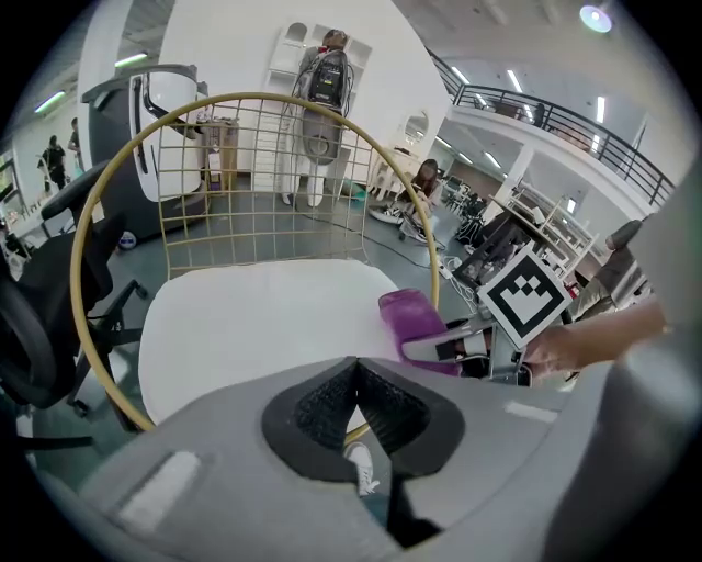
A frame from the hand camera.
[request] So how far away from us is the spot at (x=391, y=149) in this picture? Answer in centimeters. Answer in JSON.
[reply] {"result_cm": 190.8}
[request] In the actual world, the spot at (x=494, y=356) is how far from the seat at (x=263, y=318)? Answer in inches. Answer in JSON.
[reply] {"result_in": 11.1}
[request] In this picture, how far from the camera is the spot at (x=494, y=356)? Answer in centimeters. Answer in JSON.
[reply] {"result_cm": 11.8}
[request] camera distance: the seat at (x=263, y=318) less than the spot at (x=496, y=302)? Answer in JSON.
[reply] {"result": false}
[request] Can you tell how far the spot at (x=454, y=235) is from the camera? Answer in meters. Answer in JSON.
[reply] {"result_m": 2.187}
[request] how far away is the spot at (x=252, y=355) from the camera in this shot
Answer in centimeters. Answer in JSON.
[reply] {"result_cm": 17.9}
